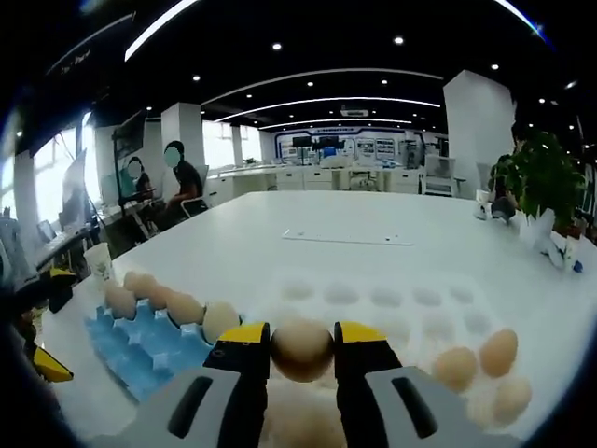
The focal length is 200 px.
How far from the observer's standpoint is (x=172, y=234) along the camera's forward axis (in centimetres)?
52.9

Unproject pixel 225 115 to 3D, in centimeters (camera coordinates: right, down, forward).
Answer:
(-233.3, -353.0, 489.9)

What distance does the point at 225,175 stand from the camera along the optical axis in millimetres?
2924

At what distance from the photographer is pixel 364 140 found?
555.3 cm

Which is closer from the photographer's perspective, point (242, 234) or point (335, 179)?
point (242, 234)

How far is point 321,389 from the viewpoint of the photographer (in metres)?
0.106

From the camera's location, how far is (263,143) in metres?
5.878

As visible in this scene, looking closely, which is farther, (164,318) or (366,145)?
(366,145)

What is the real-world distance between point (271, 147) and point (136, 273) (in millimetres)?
6483

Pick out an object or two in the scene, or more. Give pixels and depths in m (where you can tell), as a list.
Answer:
- blue egg tray (140, 341)
- white tray (392, 297): 0.194 m
- seated person (191, 187): 1.725 m

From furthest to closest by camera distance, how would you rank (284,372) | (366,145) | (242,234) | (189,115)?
(366,145), (189,115), (242,234), (284,372)

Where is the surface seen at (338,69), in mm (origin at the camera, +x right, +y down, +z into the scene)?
(694, -3113, 2785)

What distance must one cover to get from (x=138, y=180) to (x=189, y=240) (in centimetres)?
211.8

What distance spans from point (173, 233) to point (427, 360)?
0.676 meters

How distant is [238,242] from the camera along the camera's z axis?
0.444m

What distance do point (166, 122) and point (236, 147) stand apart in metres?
2.635

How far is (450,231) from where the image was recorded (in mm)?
414

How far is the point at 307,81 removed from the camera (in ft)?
11.771
